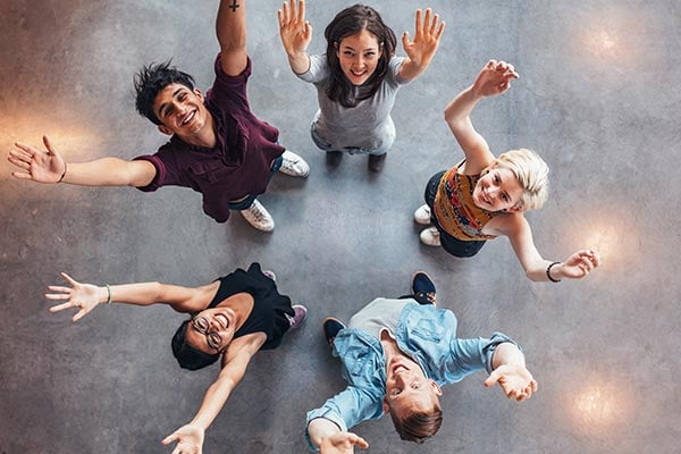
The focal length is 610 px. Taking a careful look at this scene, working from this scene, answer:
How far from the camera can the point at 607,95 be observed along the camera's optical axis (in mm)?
4340

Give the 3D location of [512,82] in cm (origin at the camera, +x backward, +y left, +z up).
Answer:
(-433, -122, 102)

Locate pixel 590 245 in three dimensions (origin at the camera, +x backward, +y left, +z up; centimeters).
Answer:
(-419, -171, -13)

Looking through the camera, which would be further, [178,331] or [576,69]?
[576,69]

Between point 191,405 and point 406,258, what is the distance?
1728mm

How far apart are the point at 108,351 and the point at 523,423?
2768mm

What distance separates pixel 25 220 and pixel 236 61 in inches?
92.3

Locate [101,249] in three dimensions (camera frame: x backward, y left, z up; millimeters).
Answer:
(-4164, 1626, -151)

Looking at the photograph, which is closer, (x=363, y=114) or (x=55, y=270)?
(x=363, y=114)

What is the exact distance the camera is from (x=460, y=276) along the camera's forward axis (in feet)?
13.6

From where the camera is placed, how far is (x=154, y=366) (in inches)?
159

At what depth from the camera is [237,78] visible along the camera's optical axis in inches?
112

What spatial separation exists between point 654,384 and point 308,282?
238cm

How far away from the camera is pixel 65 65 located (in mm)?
4406

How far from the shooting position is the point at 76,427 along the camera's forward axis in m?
3.98

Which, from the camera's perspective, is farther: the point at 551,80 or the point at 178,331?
the point at 551,80

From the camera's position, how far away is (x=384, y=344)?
3268mm

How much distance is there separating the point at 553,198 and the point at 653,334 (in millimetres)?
1108

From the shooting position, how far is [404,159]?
4.27 metres

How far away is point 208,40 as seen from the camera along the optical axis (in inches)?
173

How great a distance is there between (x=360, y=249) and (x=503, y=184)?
158 cm
